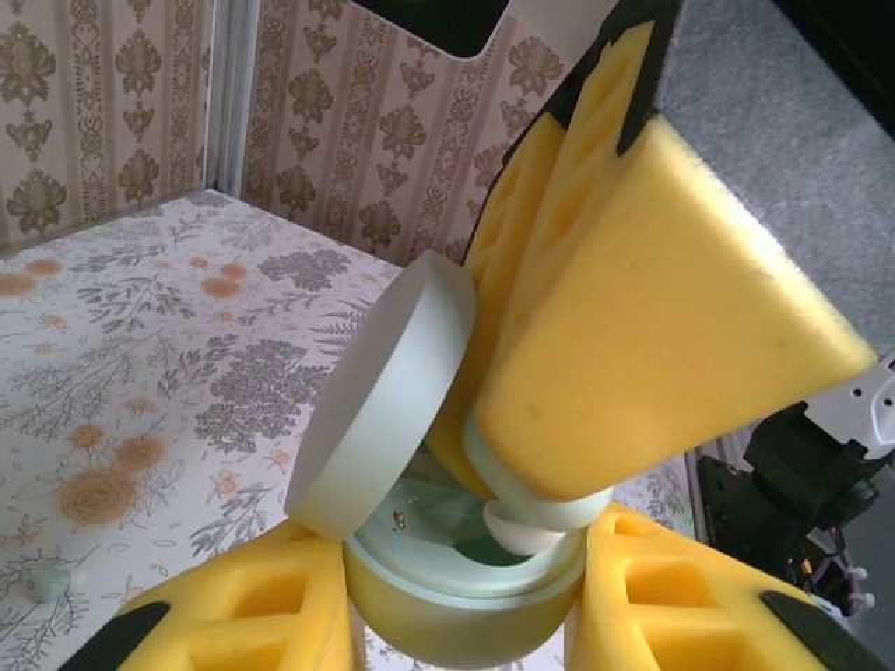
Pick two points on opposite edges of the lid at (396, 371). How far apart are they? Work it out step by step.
Real span: about 4.0 cm
Edges: (308, 526), (457, 266)
Span in the image = sqrt((457 - 308)^2 + (526 - 266)^2) = 300 px
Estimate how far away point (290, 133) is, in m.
0.787
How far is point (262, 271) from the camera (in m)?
0.639
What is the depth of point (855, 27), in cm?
6.0
